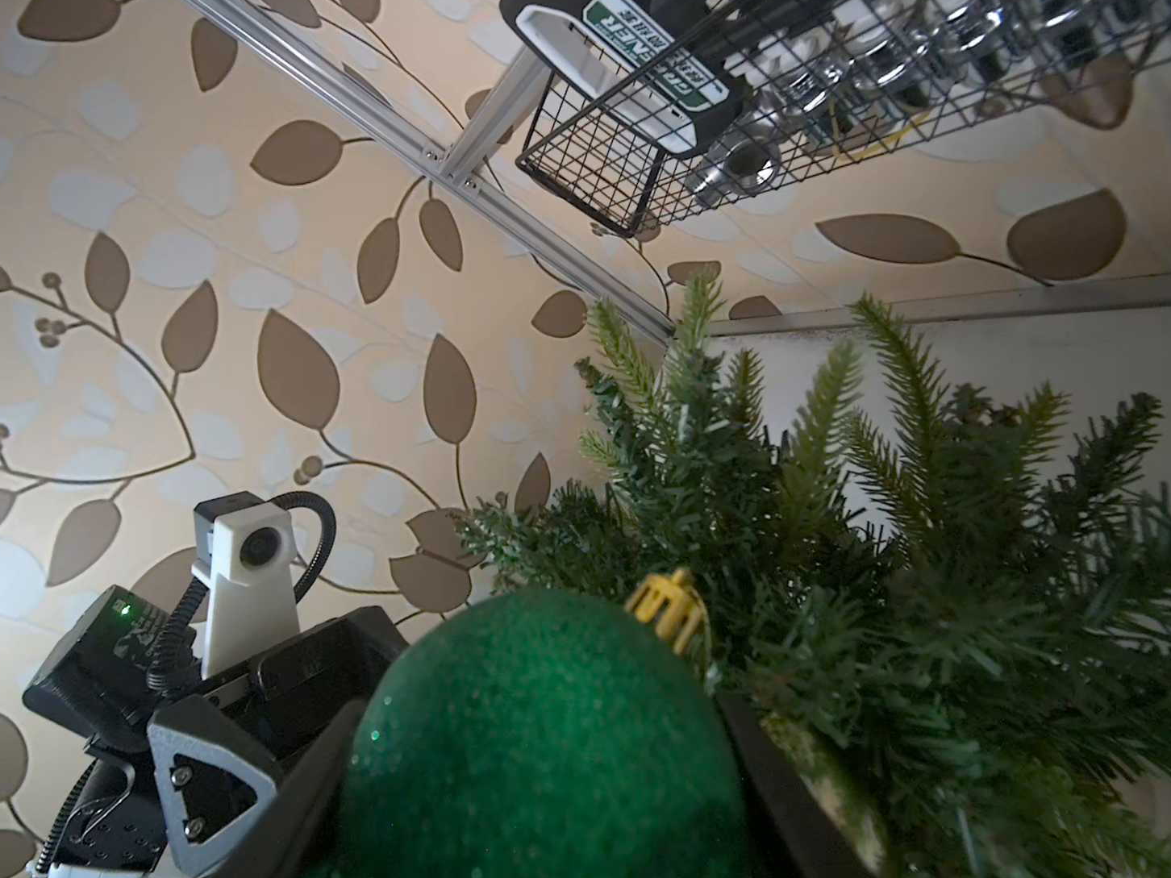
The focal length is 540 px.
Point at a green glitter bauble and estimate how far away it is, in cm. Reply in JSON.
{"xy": [540, 792], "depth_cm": 6.9}
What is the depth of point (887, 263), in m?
0.513
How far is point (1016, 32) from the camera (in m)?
0.155
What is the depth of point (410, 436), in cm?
80.5
